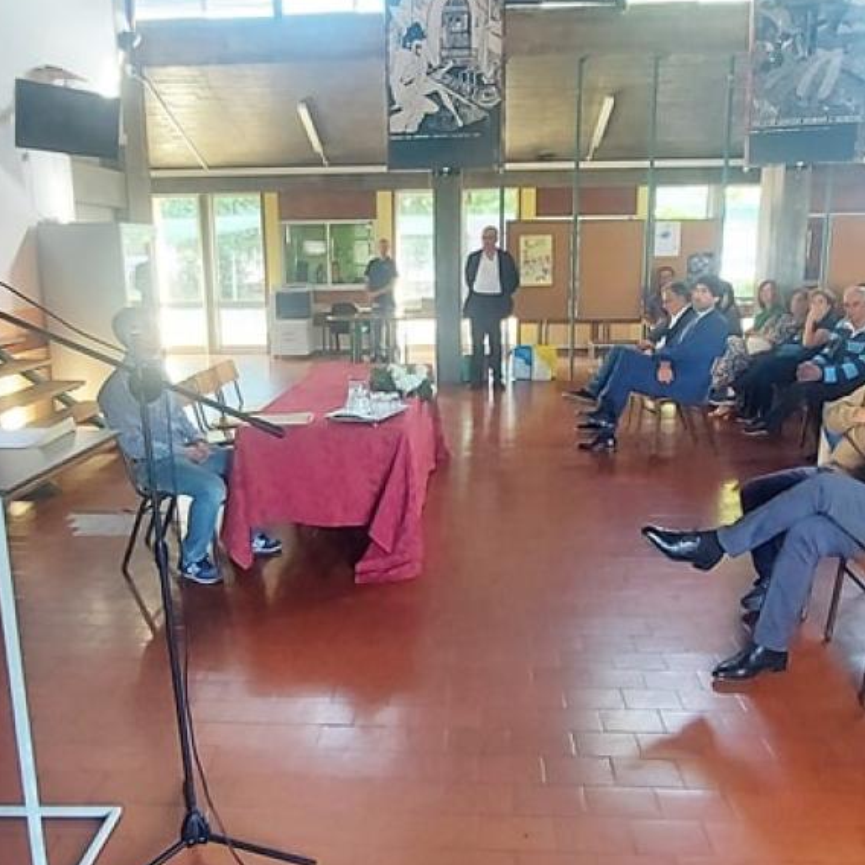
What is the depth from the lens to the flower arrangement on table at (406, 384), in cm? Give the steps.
Opposite edges: (369, 377), (434, 384)
Real size parallel to the image plane ≈ 31.9 cm
Size in pixels = √((434 - 369)² + (384 - 377)²) = 65 px
Focal length ≈ 920 px
Depth = focal length · real size / size in pixels = 920 · 31.9 / 65 = 451.5 cm
